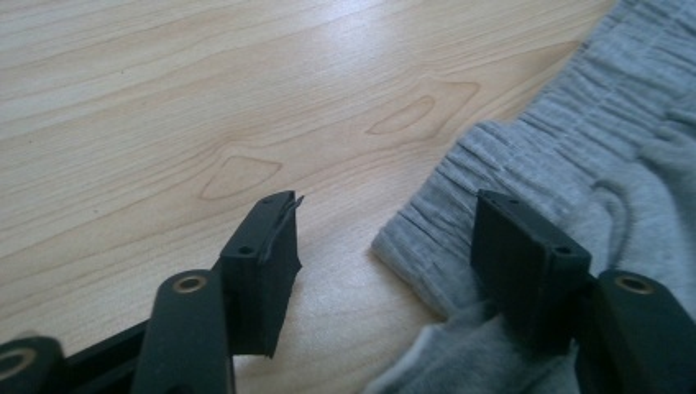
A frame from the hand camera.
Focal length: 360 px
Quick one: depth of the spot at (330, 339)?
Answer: Close to 111 mm.
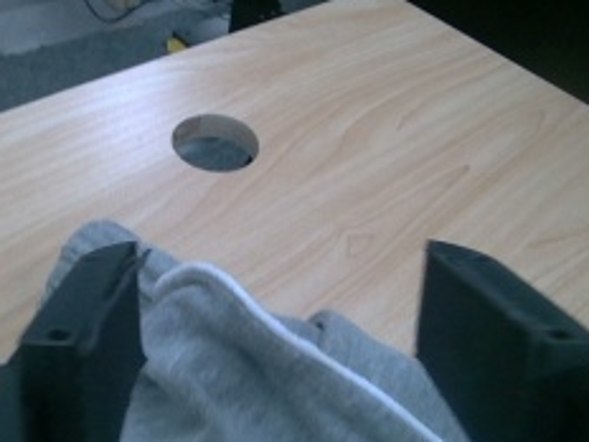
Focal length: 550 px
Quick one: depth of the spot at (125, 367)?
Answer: Close to 86 mm.
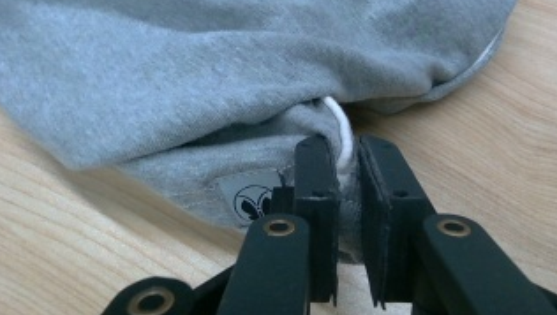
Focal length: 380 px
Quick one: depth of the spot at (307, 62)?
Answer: Close to 111 mm.
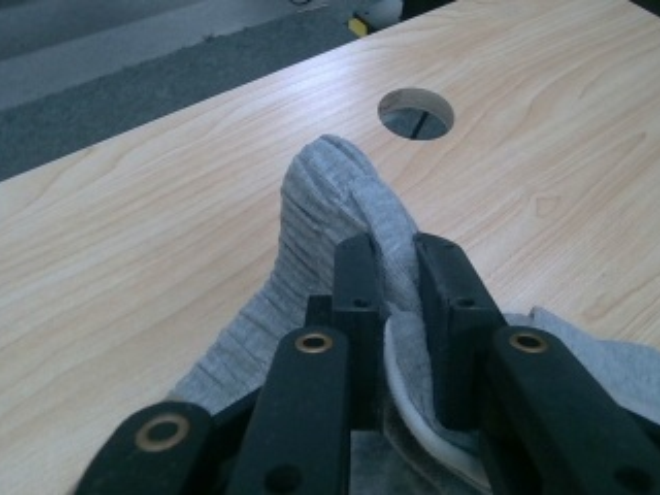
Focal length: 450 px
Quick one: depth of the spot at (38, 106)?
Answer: Close to 1140 mm.
